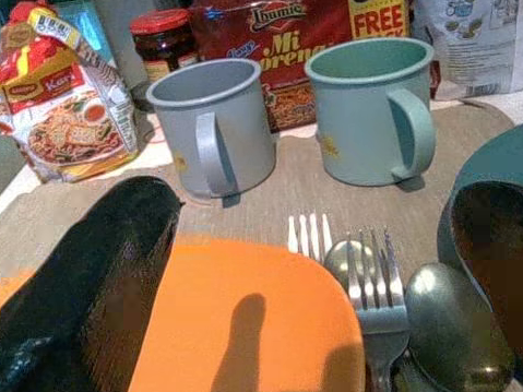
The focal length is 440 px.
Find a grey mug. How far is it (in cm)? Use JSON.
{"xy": [209, 104], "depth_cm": 28.4}
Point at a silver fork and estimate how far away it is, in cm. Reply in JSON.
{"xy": [376, 298], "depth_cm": 20.6}
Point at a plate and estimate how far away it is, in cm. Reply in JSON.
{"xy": [252, 346], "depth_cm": 18.8}
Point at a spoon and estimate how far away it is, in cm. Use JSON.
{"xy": [459, 346], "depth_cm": 18.2}
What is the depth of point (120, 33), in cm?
44.9
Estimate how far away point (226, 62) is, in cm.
34.5
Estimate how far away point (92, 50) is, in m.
0.39
